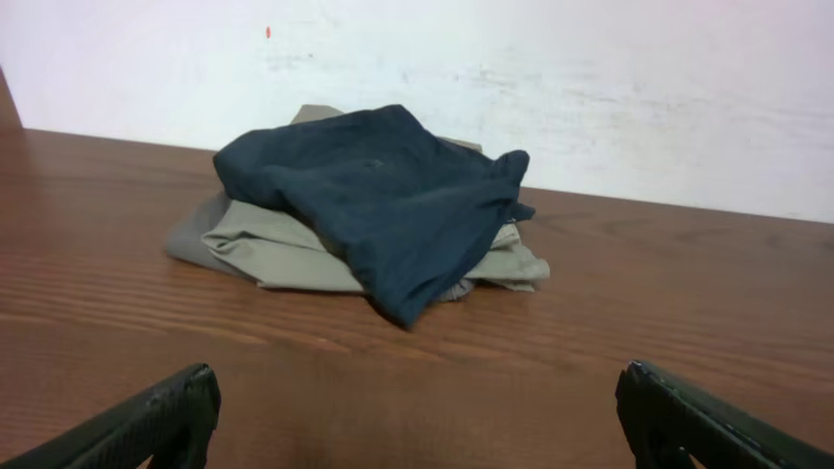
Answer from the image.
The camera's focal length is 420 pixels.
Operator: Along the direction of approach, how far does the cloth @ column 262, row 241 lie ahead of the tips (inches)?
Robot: 10 inches
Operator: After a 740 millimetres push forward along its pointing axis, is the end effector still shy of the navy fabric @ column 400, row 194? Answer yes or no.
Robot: no
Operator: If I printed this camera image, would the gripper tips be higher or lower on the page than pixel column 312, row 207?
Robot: lower
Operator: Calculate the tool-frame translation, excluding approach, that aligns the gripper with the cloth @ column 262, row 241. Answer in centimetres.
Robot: left: 13 centimetres, then down: 9 centimetres
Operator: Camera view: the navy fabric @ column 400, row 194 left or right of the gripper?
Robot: left
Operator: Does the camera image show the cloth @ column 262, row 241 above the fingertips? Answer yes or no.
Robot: yes
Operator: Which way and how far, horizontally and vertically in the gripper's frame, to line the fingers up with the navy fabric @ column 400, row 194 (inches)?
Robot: left: 1 inch; down: 3 inches
